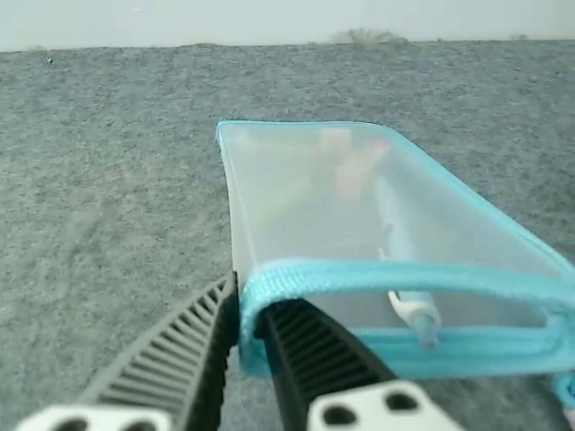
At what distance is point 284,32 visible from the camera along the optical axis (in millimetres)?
402

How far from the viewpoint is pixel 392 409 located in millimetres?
75

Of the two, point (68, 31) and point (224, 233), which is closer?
point (224, 233)

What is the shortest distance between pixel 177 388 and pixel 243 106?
29.0 centimetres

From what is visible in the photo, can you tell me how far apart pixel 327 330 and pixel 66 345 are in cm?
16.6

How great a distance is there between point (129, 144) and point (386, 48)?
257 millimetres

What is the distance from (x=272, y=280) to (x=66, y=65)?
392 millimetres

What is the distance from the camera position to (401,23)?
0.392 m

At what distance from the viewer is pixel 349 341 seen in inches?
3.78

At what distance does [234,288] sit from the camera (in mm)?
122

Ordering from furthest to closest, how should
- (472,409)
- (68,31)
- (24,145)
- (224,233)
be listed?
(68,31), (24,145), (224,233), (472,409)

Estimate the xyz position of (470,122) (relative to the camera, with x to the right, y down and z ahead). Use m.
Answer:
(0.142, -0.073, 0.314)

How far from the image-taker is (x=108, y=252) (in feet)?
0.806

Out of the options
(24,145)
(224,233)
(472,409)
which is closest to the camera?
(472,409)

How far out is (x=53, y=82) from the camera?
1.247ft

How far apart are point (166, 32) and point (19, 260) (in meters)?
0.270

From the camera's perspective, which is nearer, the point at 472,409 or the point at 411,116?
the point at 472,409

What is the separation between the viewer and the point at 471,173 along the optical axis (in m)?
0.277

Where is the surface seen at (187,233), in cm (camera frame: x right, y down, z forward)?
(-6.2, 1.0, 25.3)

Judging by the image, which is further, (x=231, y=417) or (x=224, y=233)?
(x=224, y=233)

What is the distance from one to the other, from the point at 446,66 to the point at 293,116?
0.154 m

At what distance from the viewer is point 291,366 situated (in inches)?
3.56

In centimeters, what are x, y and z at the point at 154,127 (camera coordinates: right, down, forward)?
(-10.6, -7.1, 32.7)
